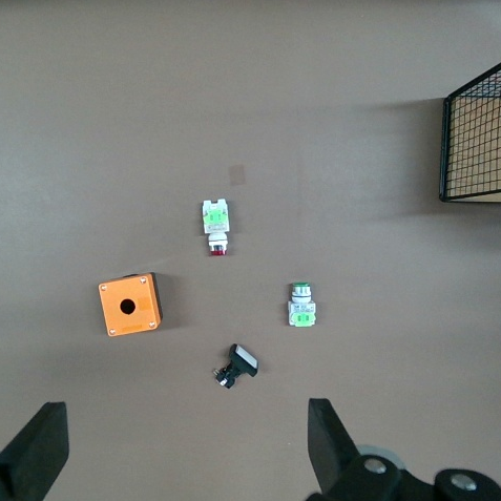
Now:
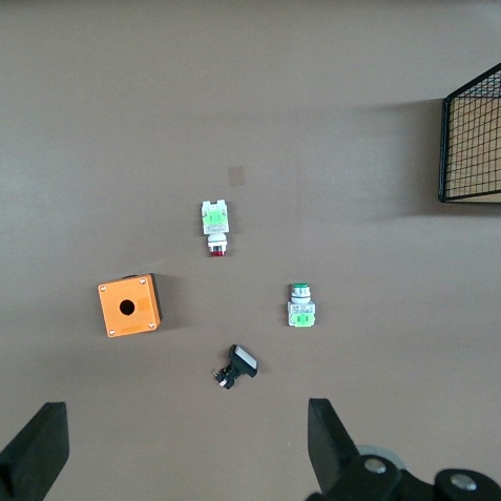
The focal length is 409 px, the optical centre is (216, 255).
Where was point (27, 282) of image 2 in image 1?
[28, 281]
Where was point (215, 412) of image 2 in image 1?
[216, 411]
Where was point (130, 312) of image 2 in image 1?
[131, 311]
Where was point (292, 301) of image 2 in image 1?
[293, 301]
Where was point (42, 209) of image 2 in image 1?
[42, 208]
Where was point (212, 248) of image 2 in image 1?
[213, 247]
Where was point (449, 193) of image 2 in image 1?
[450, 193]
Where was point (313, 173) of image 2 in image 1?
[314, 173]
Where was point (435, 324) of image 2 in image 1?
[436, 323]
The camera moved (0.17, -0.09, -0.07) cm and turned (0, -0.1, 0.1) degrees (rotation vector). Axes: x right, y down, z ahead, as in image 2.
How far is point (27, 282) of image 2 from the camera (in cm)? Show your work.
In image 1: (28, 281)
Lens distortion: small
With the camera's turn undone = (28, 281) rotated by (0, 0.1, -0.1) degrees = (29, 281)
Shift in x = 29 - 27 = 2 px, too small to triangulate
Depth by eye: about 63.9 cm
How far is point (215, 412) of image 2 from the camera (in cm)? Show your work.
In image 1: (216, 411)
Lens distortion: small
With the camera's turn undone = (216, 411) rotated by (0, 0.1, -0.1) degrees = (217, 411)
Shift in x = 217 - 215 = 2 px, too small to triangulate
Depth by eye: about 64.8 cm
